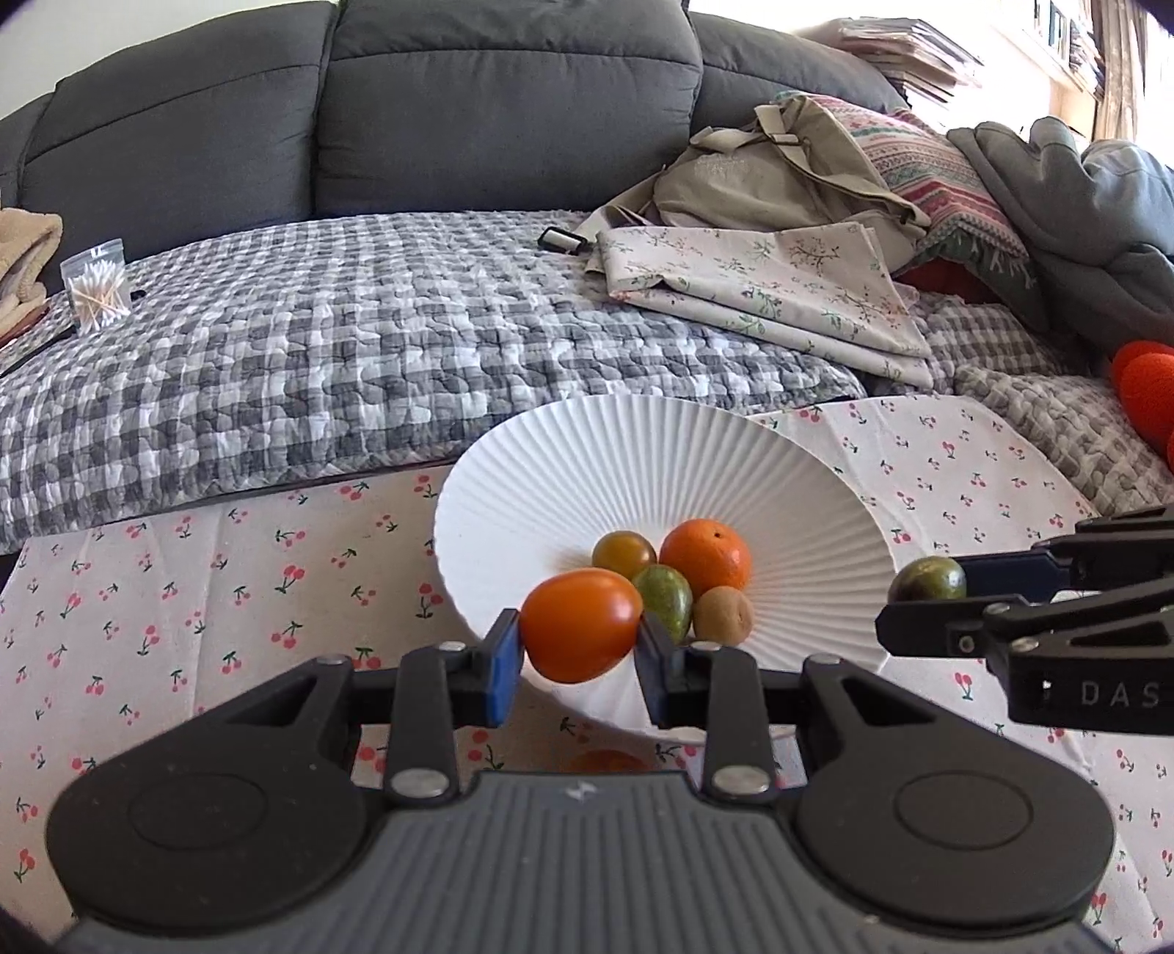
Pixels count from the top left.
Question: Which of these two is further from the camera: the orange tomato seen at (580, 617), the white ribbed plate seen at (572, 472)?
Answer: As for the orange tomato seen at (580, 617) and the white ribbed plate seen at (572, 472), the farther away is the white ribbed plate.

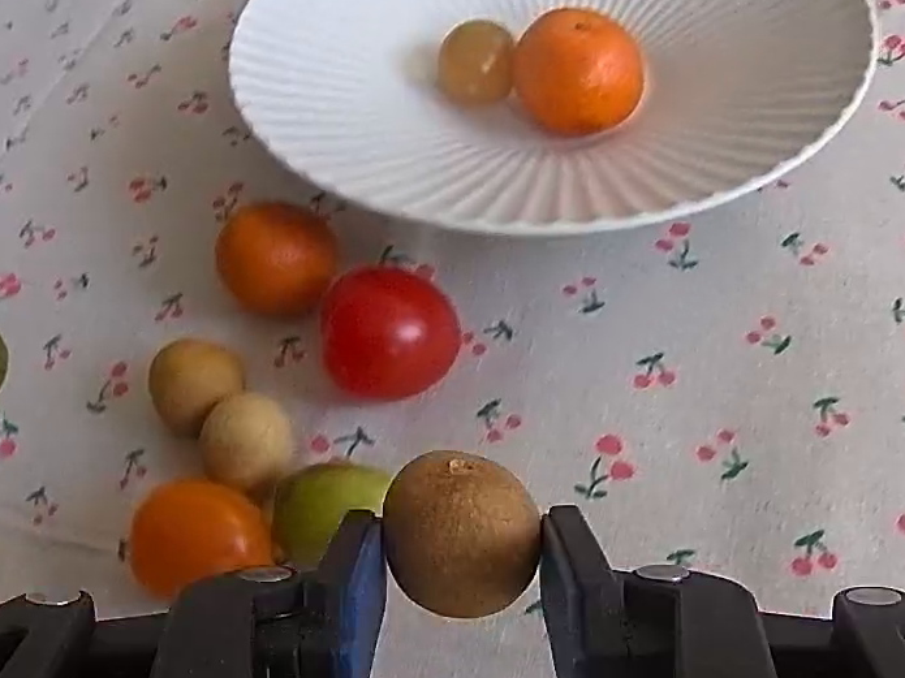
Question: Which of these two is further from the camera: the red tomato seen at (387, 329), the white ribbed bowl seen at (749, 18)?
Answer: As for the red tomato seen at (387, 329) and the white ribbed bowl seen at (749, 18), the farther away is the white ribbed bowl.

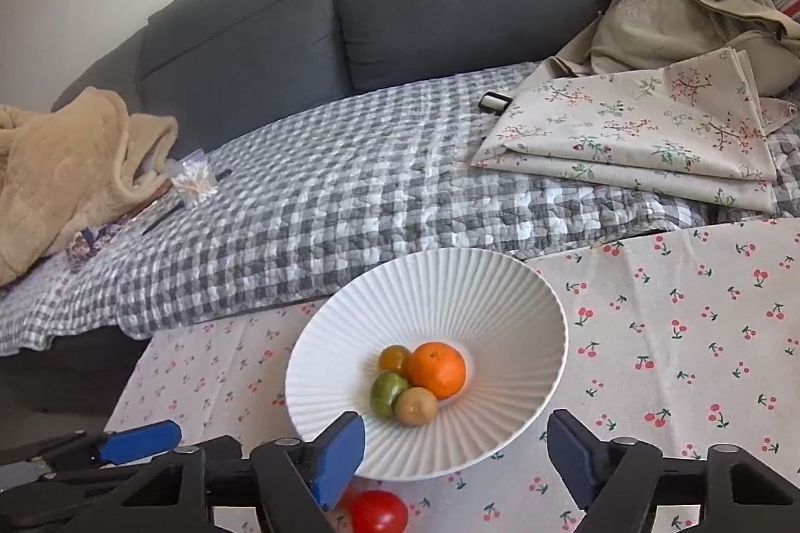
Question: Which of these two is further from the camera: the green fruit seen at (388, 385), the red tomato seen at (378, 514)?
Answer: As for the green fruit seen at (388, 385) and the red tomato seen at (378, 514), the farther away is the green fruit.

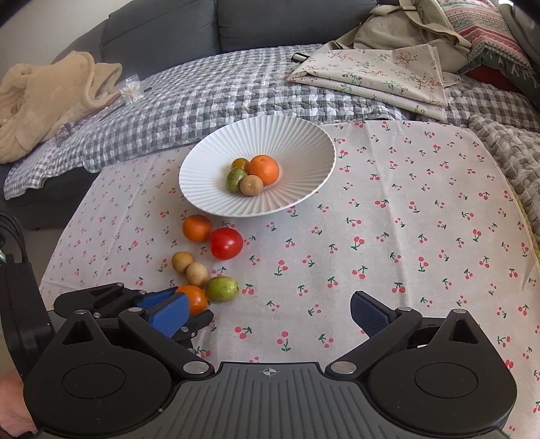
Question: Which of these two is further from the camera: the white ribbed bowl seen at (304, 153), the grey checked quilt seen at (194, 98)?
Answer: As for the white ribbed bowl seen at (304, 153) and the grey checked quilt seen at (194, 98), the farther away is the grey checked quilt.

